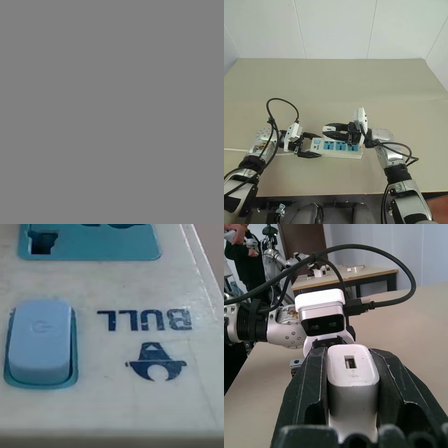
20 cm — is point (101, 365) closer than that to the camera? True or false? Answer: True
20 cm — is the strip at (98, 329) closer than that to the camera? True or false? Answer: True
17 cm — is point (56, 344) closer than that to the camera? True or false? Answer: True
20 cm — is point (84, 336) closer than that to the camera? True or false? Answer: True
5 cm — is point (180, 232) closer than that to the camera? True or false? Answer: False
